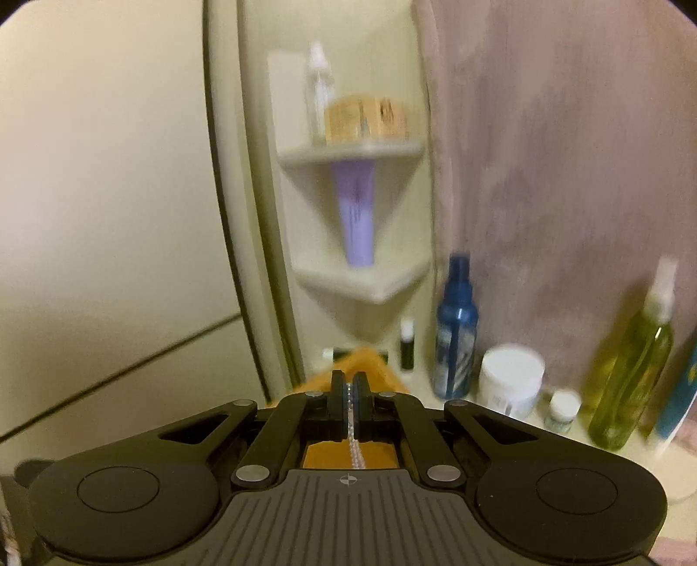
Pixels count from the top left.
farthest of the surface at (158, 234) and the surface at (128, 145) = The surface at (158, 234)
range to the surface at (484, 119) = 0.247 m
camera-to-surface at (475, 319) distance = 0.288 m
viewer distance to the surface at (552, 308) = 0.268 m
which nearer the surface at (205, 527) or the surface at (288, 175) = The surface at (205, 527)
